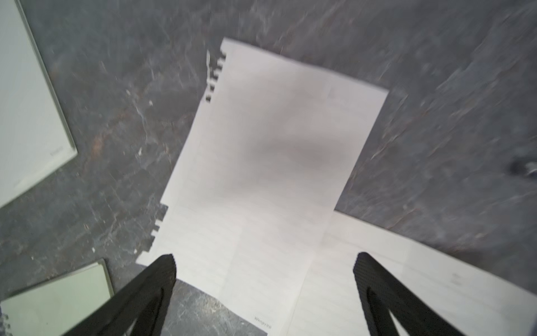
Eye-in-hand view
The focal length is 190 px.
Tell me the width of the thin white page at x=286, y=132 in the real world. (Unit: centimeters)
13.8
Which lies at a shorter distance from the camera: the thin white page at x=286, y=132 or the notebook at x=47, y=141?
thin white page
